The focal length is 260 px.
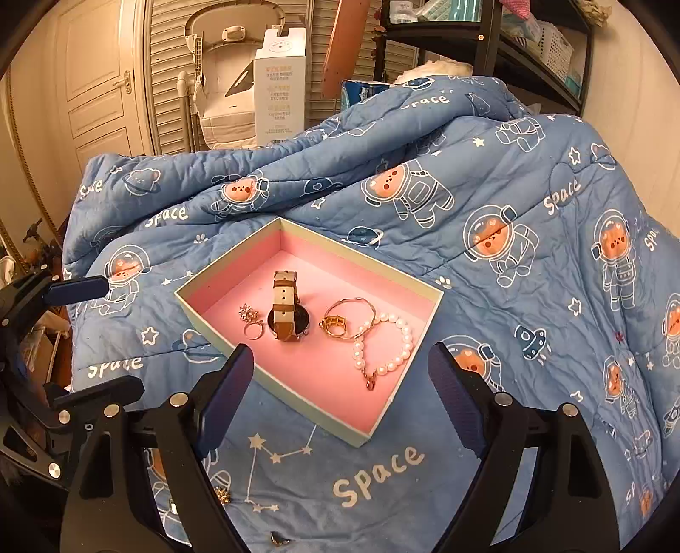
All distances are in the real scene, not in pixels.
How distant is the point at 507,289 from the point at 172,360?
0.379 meters

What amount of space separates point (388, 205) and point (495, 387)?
240mm

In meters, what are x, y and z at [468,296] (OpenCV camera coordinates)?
(0.158, 0.027, 0.290)

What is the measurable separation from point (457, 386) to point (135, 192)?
405 millimetres

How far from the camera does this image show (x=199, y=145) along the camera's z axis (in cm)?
105.2

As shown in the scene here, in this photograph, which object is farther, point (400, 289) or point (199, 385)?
point (400, 289)

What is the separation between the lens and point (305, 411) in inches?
6.77

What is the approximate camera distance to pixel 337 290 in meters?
0.285

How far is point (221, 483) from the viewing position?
133mm

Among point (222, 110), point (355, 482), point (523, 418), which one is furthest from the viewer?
point (222, 110)

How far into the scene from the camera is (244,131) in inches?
39.91

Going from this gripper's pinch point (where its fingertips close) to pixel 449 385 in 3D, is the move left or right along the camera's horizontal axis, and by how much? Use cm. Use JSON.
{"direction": "right", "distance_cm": 4.1}

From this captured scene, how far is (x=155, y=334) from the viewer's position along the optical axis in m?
0.213

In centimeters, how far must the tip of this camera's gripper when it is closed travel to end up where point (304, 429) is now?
10.2

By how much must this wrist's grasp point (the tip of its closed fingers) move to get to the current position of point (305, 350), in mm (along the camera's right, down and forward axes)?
(-32, 33, 102)

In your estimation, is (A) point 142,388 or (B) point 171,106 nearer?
(A) point 142,388

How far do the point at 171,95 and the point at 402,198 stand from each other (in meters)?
1.397

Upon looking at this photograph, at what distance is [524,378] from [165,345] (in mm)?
369

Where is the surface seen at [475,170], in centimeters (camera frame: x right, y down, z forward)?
(15.6, -11.9, 25.5)

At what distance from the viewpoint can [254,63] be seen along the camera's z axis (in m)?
0.405

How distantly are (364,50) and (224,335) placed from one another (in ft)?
5.358

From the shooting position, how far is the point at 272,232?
0.296 metres

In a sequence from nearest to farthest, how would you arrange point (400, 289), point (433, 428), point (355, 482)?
point (355, 482) → point (433, 428) → point (400, 289)

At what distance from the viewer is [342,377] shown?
21.5 centimetres

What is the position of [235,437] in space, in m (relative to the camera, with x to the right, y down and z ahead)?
(-0.081, 0.127, 0.164)

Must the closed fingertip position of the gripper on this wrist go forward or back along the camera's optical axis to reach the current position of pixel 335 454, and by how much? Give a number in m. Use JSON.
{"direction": "forward", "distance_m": 0.036}

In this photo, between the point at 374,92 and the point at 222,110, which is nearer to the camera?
the point at 374,92
